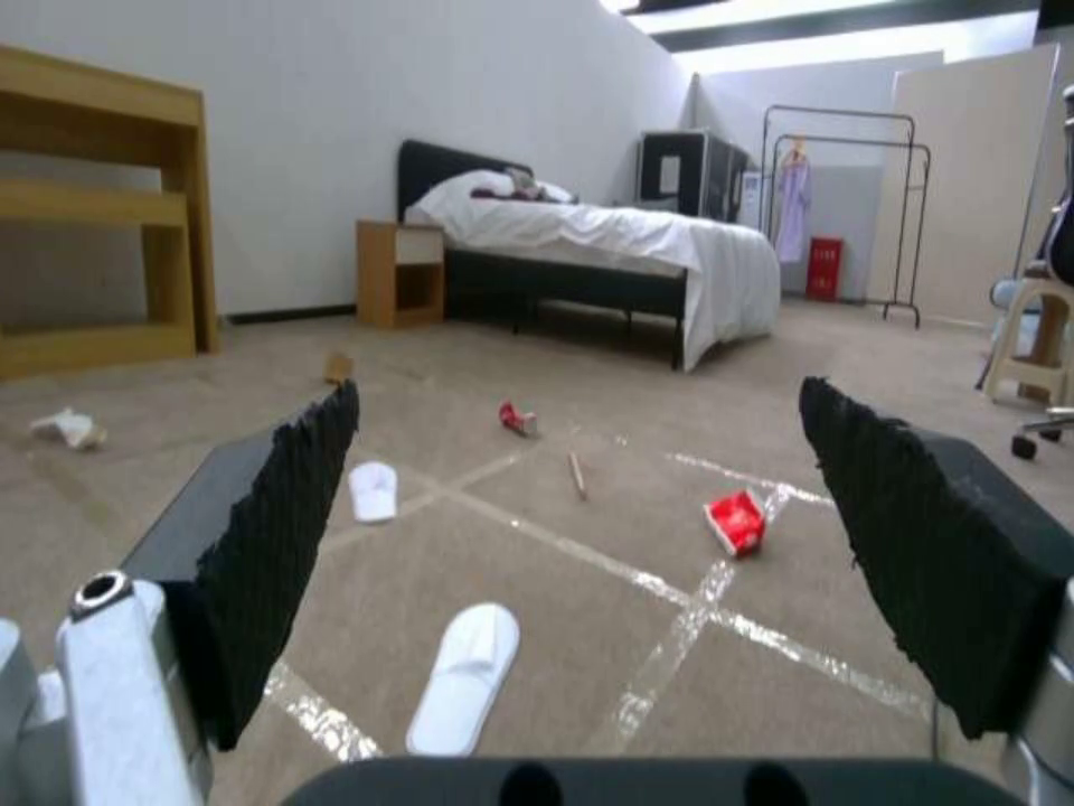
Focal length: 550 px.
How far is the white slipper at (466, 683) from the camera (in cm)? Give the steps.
Physical span: about 9.4 cm
Endpoints: (431, 670), (495, 694)
Apparent span = sqrt((495 - 431)^2 + (694 - 670)^2) = 68 px
Distance = focal length * physical span / apparent span = 550 * 9.4 / 68 = 76.0 cm
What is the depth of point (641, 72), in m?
6.079
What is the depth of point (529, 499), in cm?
126.0
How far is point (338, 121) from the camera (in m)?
3.140
